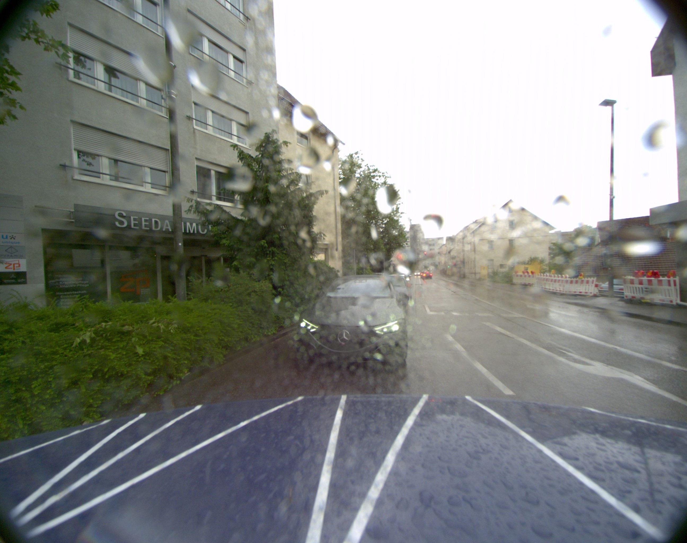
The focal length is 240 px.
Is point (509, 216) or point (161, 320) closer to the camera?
point (161, 320)

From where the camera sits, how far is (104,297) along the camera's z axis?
8855mm

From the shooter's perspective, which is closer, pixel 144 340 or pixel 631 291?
pixel 144 340

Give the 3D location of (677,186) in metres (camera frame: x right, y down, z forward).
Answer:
(12.46, -3.27, 9.04)

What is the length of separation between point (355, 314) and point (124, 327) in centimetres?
333

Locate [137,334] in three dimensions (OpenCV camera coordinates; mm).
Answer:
(-2938, 849, 3416)

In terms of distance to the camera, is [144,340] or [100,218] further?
[100,218]

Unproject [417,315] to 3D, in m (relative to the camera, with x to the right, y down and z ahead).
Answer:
(2.79, 1.58, 9.20)

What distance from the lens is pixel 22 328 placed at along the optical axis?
2.79 m

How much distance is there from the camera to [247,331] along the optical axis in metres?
5.19

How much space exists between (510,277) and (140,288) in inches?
1181

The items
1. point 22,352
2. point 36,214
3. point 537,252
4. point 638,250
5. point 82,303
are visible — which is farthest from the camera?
point 537,252

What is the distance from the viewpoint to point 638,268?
76.6 ft

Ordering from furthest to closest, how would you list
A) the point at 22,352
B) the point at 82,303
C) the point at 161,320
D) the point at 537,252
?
the point at 537,252 → the point at 82,303 → the point at 161,320 → the point at 22,352

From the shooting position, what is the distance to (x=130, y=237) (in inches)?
289

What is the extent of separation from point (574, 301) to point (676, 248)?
4.03 m

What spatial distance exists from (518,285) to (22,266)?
29.4 m

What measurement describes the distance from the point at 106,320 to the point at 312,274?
6.16 meters

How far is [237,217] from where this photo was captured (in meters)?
9.85

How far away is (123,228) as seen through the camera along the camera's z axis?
6.99 meters

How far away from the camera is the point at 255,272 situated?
6259 millimetres

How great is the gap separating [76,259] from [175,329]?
1667cm

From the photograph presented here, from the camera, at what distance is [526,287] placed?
802 inches
